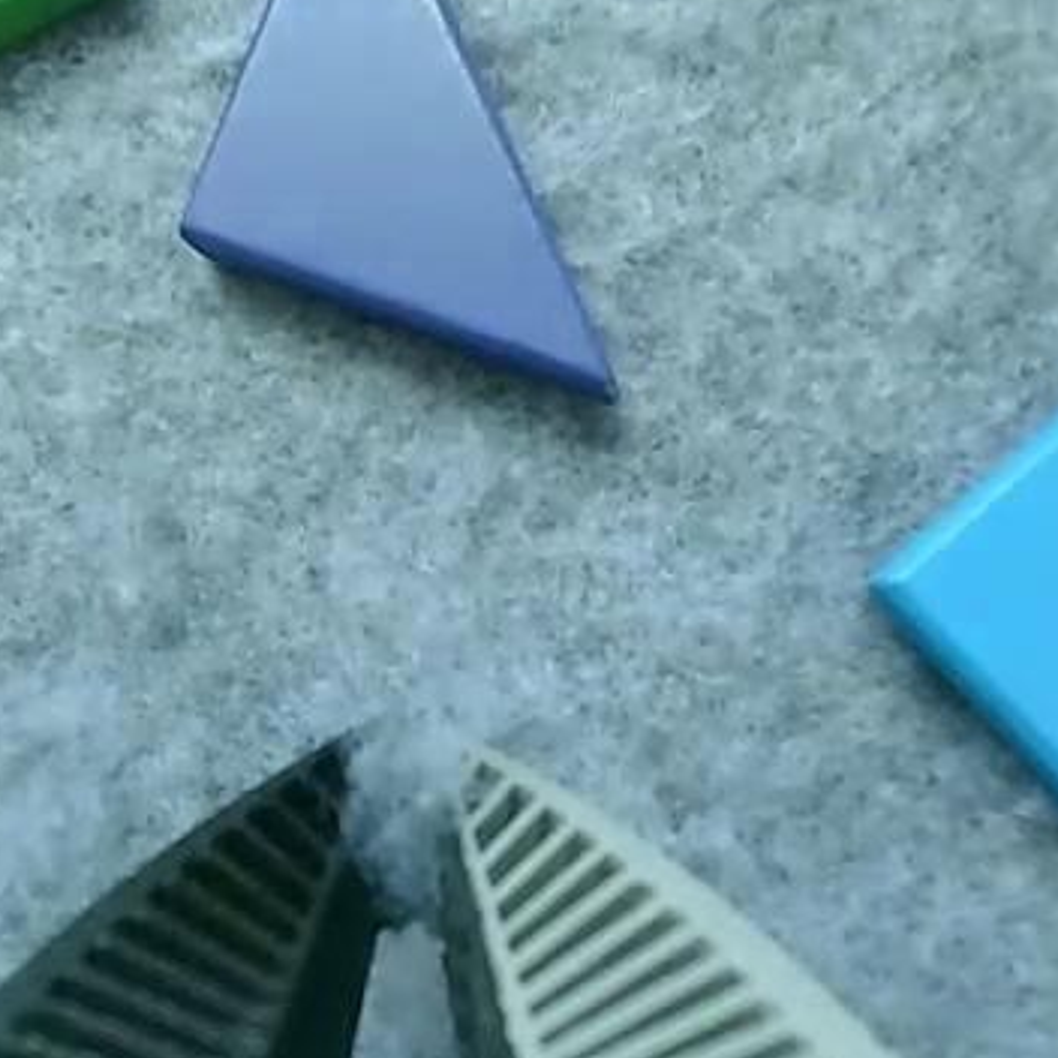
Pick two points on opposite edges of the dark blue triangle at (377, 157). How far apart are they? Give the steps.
True size ~ 3.2 cm
Endpoints: (189, 243), (493, 105)
Apparent size = sqrt((493 - 189)**2 + (243 - 105)**2) = 334 px
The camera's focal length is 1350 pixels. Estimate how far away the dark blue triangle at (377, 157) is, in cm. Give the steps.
Depth = focal length * true size / apparent size = 1350 * 3.2 / 334 = 12.9 cm
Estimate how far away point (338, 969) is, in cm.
11.0
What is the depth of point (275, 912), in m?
0.104
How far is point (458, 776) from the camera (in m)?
0.125
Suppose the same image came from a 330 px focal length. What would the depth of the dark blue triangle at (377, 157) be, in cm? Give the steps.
Depth = focal length * true size / apparent size = 330 * 3.2 / 334 = 3.2 cm
